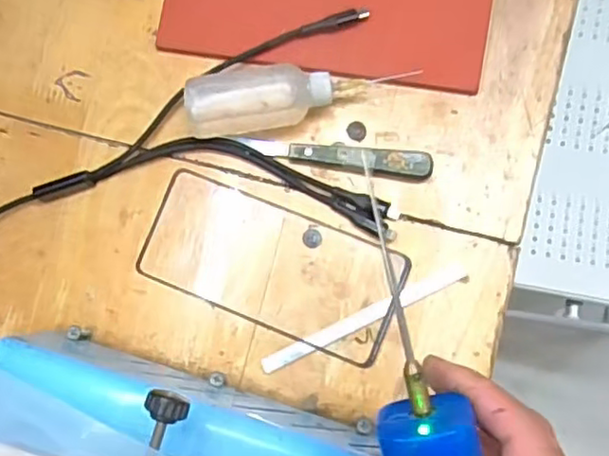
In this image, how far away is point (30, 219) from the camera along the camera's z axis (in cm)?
39.6

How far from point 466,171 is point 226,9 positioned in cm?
18.0

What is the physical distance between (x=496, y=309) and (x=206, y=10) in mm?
255

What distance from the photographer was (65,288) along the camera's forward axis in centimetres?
39.4

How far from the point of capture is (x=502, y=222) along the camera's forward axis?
1.265 feet

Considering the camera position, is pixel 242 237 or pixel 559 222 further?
pixel 559 222

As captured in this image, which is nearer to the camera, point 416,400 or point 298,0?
point 416,400

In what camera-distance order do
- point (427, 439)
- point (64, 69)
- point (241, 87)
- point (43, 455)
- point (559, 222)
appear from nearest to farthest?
point (427, 439) < point (43, 455) < point (241, 87) < point (64, 69) < point (559, 222)

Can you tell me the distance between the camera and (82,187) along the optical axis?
39.9 cm

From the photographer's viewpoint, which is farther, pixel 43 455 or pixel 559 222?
pixel 559 222

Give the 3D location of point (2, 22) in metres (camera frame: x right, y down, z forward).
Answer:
(-0.194, -0.133, 0.404)

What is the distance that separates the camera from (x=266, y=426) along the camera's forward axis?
1.012 feet

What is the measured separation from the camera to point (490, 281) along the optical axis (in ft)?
1.257

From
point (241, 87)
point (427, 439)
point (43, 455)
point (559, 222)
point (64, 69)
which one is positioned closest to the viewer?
point (427, 439)

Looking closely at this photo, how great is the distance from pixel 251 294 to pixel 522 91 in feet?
0.666

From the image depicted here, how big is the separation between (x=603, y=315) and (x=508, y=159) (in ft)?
2.457

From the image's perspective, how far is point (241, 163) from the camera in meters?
0.395

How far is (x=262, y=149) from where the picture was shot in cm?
39.4

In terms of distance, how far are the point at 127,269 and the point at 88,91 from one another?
11.6cm

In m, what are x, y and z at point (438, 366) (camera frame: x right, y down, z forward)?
(0.052, 0.055, 0.255)

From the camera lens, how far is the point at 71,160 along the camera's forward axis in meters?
0.399

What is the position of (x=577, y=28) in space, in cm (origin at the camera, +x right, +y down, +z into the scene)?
(28.0, -20.5, 67.6)

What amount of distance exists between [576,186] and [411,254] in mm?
360
